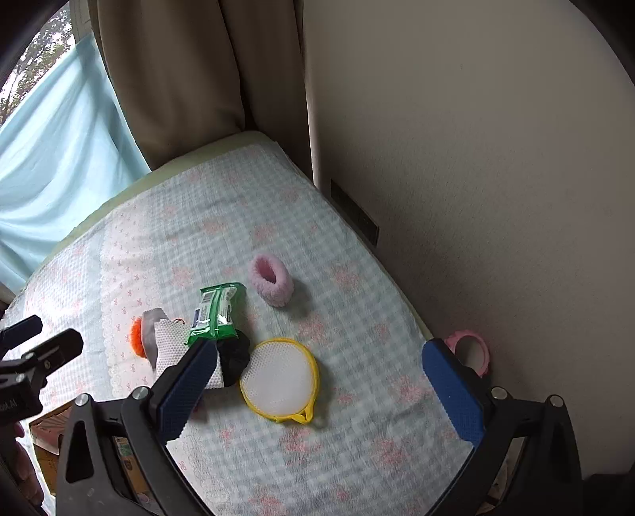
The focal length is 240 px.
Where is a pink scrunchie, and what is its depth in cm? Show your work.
Position in the image: (270, 276)
Edges: (255, 256), (287, 302)
Size in the image = sqrt((287 - 255)^2 + (302 - 256)^2) = 56 px
Actual size ≈ 8.1 cm
Depth = focal length * actual size / size in the image = 240 * 8.1 / 56 = 34.7 cm
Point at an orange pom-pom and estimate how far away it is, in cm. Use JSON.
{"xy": [135, 332], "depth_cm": 29.3}
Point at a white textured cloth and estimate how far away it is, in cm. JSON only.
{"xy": [170, 334], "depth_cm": 29.3}
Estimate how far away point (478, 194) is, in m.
0.304
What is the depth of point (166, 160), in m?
0.644
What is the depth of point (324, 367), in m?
0.313
